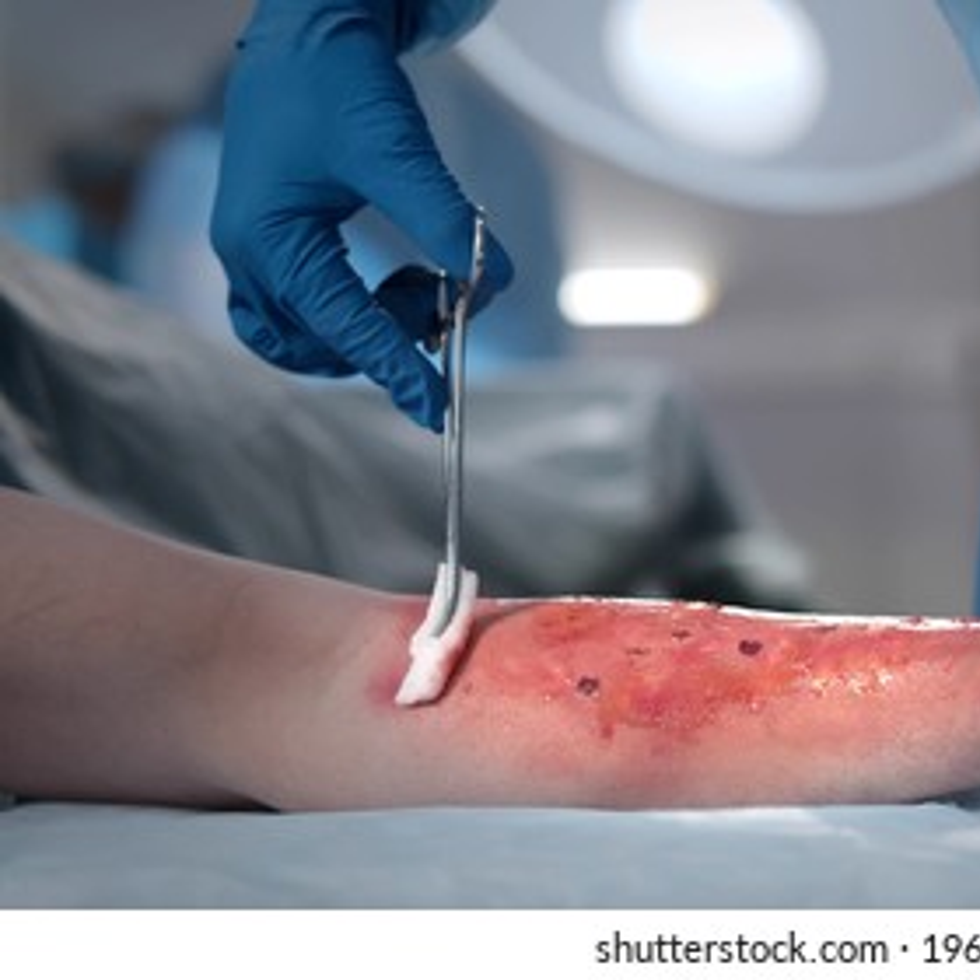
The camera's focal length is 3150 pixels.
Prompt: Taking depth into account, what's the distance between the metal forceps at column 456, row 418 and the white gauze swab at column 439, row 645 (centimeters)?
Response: Around 7.0 cm.

